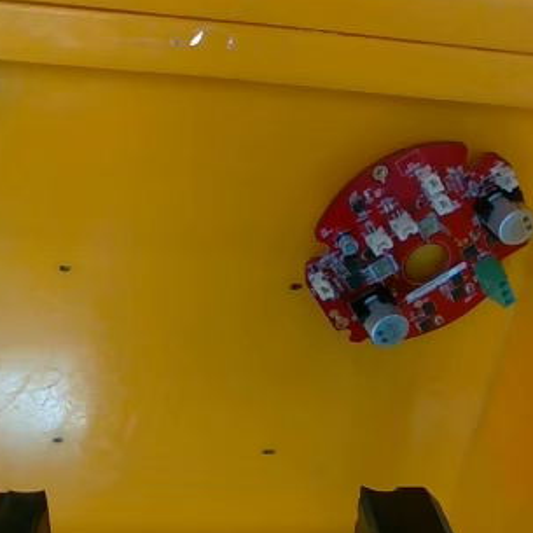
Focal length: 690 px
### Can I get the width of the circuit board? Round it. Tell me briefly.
The circuit board measures 9 centimeters across.

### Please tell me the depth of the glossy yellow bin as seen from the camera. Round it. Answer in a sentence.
The picture puts the glossy yellow bin at a depth of 18 centimeters.

